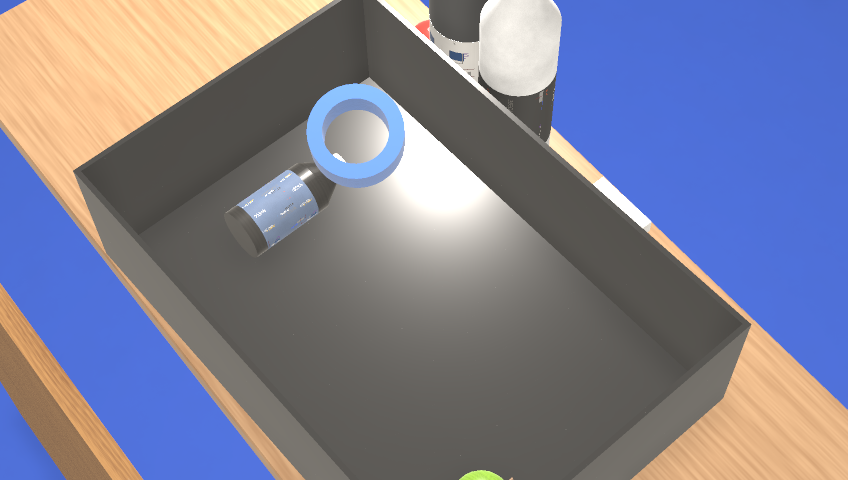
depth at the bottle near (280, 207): 159 cm
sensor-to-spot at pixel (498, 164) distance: 161 cm
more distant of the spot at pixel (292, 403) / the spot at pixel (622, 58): the spot at pixel (622, 58)
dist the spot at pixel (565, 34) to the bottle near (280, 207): 153 cm
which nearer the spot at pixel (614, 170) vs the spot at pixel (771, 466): the spot at pixel (771, 466)
